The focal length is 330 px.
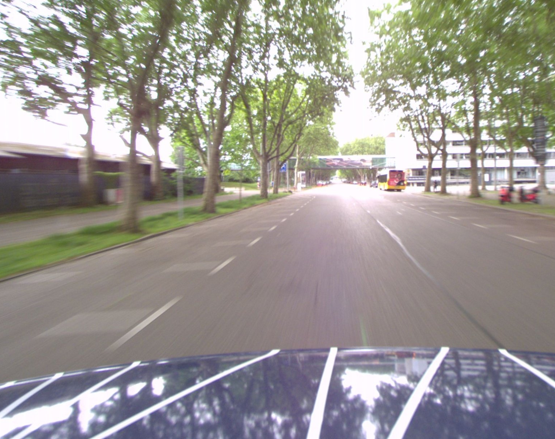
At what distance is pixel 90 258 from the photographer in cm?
1002

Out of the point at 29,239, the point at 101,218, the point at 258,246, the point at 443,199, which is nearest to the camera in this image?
the point at 258,246

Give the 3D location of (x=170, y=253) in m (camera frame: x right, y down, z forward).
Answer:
(-2.74, 0.86, 9.70)

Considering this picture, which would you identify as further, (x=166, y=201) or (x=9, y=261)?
(x=166, y=201)

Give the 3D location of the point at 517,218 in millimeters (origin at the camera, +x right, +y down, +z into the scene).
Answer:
(10933, 34, 13301)

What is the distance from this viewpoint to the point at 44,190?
65.0 ft

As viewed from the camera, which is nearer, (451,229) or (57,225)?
(451,229)

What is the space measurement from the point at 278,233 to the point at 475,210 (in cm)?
1255

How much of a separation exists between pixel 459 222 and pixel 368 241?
19.6 ft

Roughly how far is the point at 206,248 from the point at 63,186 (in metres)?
15.2

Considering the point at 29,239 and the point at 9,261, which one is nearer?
the point at 9,261

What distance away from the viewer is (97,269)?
28.0ft

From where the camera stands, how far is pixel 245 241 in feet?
33.8

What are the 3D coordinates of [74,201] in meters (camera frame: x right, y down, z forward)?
(-11.61, -1.18, 21.87)

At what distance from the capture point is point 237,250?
8.88 meters

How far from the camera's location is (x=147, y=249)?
1074 cm

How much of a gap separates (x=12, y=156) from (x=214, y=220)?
43.0ft

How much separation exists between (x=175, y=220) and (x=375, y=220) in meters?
9.67

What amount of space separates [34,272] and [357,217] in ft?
35.6

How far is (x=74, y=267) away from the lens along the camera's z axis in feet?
29.9

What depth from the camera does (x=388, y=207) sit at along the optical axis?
19910 mm

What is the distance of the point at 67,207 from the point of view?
2144cm

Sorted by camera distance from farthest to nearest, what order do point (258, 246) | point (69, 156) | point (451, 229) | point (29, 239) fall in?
point (69, 156), point (29, 239), point (451, 229), point (258, 246)
